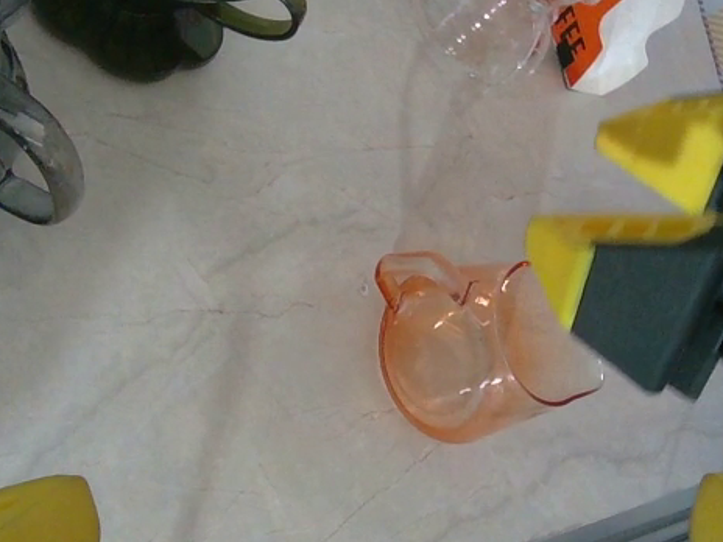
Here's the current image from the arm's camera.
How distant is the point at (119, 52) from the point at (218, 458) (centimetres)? Around 20.1 centimetres, point to point.
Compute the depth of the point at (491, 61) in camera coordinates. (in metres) 0.481 metres, roughly.
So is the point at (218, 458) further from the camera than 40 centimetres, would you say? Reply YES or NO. NO
